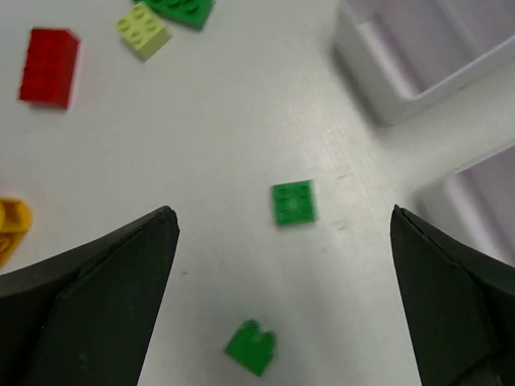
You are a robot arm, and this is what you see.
In the camera image, is it false that the small green four-stud brick at column 292, row 198 isn't on the lime brick at column 141, row 29's right?
a. no
b. yes
b
If the small green four-stud brick at column 292, row 198 slid steadily leftward across the picture while the lime brick at column 141, row 29 stayed put, would their side-to-side gap shrink at first?
a. yes
b. no
a
